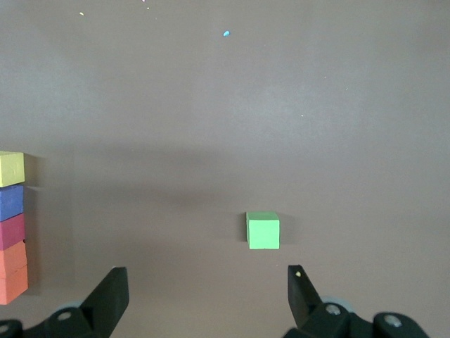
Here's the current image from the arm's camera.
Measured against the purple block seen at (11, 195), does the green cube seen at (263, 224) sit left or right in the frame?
Right
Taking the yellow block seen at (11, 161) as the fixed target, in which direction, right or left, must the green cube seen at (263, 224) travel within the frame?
Left
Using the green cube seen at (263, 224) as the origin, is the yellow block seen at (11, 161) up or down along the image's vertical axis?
Up
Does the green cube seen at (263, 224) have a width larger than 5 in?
No
